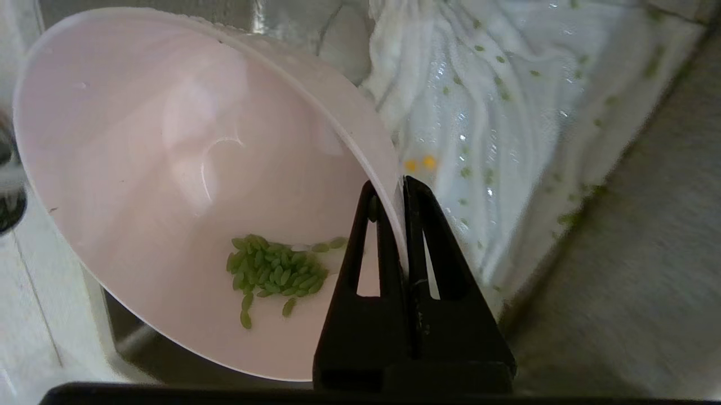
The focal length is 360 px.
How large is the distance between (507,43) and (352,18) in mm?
140

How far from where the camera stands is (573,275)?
0.339 meters

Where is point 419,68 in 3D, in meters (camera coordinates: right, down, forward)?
(0.051, -0.121, 0.326)

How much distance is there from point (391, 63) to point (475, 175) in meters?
0.131

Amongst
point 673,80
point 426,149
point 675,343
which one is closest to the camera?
point 675,343

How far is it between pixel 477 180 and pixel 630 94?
13.3 cm

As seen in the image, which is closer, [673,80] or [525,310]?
[673,80]

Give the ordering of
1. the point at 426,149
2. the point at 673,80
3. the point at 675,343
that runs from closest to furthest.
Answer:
the point at 675,343 < the point at 673,80 < the point at 426,149

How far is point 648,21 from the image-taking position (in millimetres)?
251

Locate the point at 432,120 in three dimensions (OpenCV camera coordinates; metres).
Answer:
(0.066, -0.078, 0.342)

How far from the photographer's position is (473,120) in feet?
1.075

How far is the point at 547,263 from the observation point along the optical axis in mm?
351

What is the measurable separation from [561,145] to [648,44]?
0.088 metres

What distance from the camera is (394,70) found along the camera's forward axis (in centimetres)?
33.2

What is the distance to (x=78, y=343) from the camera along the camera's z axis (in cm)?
40.0

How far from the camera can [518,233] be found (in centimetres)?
35.0

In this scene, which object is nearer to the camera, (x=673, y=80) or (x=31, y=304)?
(x=673, y=80)

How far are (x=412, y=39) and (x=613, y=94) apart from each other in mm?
165

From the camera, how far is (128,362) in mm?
388

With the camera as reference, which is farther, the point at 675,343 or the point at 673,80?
the point at 673,80

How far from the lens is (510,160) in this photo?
32.6cm

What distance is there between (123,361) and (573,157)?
19.44 inches

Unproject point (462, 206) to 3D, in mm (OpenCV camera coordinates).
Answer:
(100, 3, 363)
